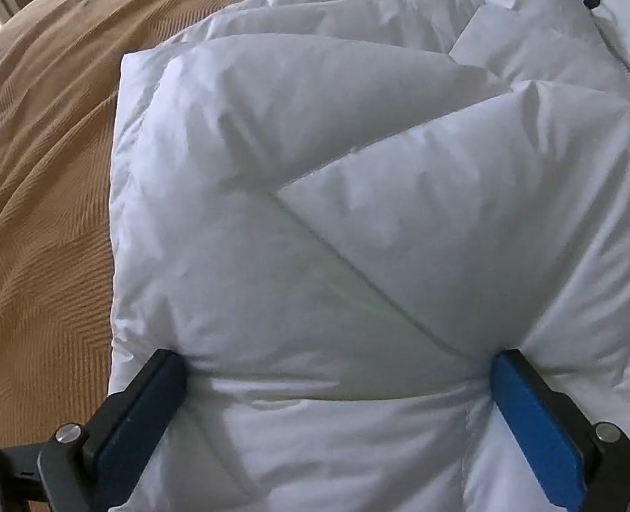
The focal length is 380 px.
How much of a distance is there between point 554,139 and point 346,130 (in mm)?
65

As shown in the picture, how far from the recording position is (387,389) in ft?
0.32

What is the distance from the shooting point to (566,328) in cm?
9.5

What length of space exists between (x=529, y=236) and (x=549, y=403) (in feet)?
0.16

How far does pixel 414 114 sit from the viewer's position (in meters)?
0.10

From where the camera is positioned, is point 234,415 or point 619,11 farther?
point 619,11

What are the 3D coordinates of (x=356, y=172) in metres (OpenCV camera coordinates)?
(0.011, -0.023, 0.101)

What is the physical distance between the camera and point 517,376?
8.6 cm

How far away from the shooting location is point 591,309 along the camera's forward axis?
0.302 ft

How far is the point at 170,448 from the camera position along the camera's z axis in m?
0.10

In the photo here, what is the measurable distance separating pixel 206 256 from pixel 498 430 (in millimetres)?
98

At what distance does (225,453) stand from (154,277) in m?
0.06

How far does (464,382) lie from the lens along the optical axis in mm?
100

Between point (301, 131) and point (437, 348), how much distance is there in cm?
7.2

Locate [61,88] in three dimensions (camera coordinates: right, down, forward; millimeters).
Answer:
(-202, -128, 225)

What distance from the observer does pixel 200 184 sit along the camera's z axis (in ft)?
0.34

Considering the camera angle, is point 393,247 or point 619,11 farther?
point 619,11

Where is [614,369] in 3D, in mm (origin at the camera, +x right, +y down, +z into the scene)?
(96, 38, 90)

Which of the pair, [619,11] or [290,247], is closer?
[290,247]

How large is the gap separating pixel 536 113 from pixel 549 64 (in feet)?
0.21

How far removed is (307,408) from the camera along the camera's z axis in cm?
9.8
